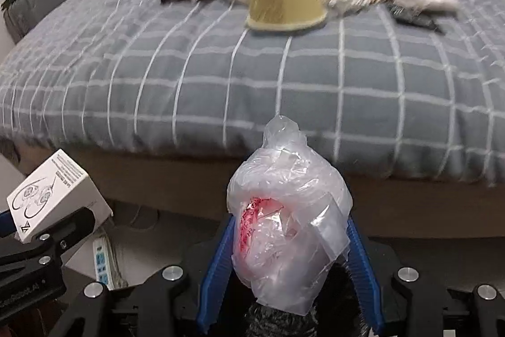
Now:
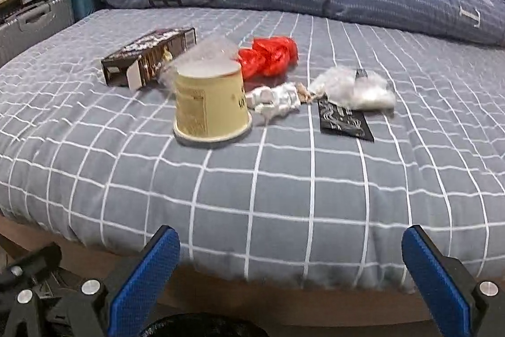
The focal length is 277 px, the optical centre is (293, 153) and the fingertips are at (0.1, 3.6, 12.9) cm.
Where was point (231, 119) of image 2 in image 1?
[309, 8]
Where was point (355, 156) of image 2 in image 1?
[431, 46]
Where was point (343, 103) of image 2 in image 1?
[410, 4]
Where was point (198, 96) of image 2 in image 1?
out of view
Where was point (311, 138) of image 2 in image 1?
[388, 28]
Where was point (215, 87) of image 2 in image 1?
out of view
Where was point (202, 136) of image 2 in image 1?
[281, 23]
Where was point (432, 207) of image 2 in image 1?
out of view
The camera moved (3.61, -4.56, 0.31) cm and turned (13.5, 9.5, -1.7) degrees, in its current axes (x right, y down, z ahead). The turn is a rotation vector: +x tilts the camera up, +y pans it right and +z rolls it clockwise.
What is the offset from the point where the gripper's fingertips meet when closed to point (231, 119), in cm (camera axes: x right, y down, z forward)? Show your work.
In image 1: (309, 8)
Lens distortion: too large to triangulate
Depth by eye ≈ 25.8 cm
Right of the camera = (x − centre x) × depth / focal length = (231 − 293) × 25.8 / 277 = -5.8 cm
Down from the camera = (y − centre y) × depth / focal length = (119 − 153) × 25.8 / 277 = -3.2 cm
Offset = (right, down, depth) − fingertips = (-5.8, -3.2, 25.8) − (0.1, 3.6, 12.9) = (-5.9, -6.8, 12.9) cm
Between the fingers? no
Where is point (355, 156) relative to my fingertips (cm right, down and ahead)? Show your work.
In image 1: (431, 46)
Lens distortion: too large to triangulate
Depth by eye ≈ 26.4 cm
Right of the camera = (x − centre x) × depth / focal length = (355 − 293) × 26.4 / 277 = 5.9 cm
Down from the camera = (y − centre y) × depth / focal length = (156 − 153) × 26.4 / 277 = 0.3 cm
Offset = (right, down, depth) − fingertips = (5.9, 0.3, 26.4) − (0.1, 3.6, 12.9) = (5.8, -3.3, 13.5) cm
Between the fingers? no
